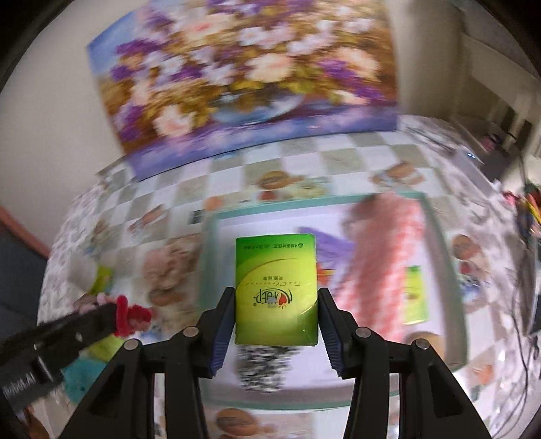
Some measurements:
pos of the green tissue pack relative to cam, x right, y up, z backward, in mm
[1, -24, -107]
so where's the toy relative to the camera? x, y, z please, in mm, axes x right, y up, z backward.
[-94, -52, -107]
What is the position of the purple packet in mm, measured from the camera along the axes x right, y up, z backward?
[57, -3, -229]
